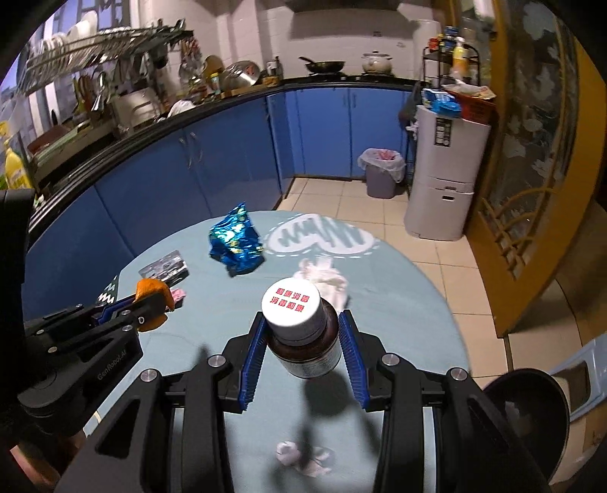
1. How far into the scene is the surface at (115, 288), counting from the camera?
0.308 m
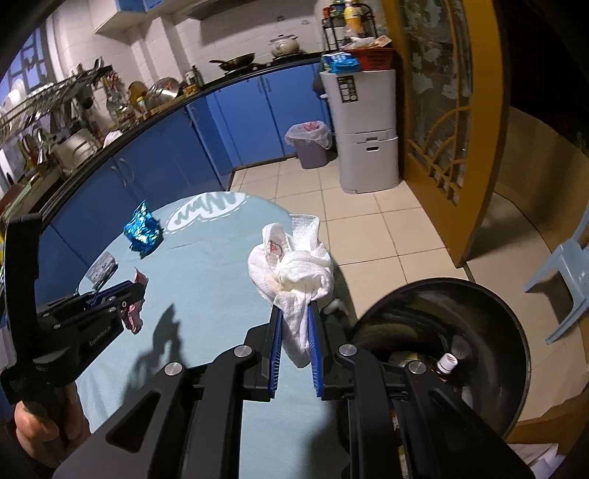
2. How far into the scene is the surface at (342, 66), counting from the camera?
0.714 m
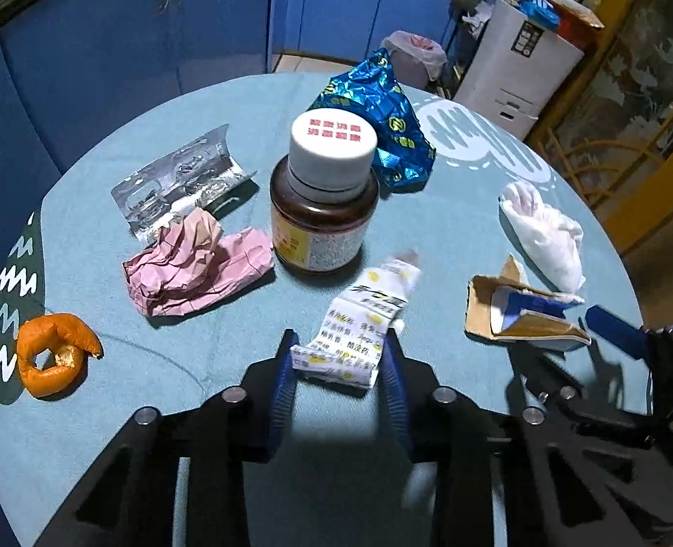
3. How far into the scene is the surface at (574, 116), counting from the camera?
0.758 m
